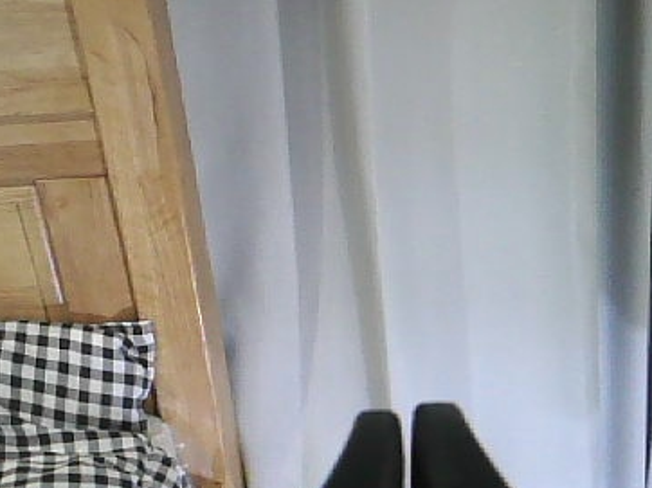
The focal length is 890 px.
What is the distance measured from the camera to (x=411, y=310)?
3.070ft

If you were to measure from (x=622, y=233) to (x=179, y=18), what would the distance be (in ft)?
1.76

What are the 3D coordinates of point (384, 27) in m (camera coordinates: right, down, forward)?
(0.053, -0.196, 0.814)

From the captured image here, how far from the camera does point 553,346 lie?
95.6 cm

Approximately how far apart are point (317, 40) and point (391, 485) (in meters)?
0.82

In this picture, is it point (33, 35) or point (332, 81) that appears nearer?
point (33, 35)

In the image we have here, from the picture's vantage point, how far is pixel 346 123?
86.6 centimetres

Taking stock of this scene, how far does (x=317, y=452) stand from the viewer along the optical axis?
1.07m

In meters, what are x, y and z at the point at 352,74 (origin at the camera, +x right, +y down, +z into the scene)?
(0.025, -0.158, 0.836)

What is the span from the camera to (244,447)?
1.05 meters

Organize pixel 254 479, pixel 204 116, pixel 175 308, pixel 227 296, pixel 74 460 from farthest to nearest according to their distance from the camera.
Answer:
pixel 254 479
pixel 227 296
pixel 204 116
pixel 175 308
pixel 74 460

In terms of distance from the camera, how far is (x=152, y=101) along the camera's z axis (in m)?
0.76

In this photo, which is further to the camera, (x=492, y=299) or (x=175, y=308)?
(x=492, y=299)

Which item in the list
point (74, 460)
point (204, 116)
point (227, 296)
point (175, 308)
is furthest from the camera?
point (227, 296)

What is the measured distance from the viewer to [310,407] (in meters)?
1.04

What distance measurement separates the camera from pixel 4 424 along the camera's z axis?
0.82 m

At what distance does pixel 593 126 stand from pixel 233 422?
18.97 inches

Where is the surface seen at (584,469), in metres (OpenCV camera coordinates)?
(0.303, 0.265, 1.033)

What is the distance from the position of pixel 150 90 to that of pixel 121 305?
8.39 inches

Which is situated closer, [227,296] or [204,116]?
[204,116]

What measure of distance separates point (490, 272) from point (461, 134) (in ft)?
0.52

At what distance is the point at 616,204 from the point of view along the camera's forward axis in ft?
3.25

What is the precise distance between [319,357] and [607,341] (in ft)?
1.12
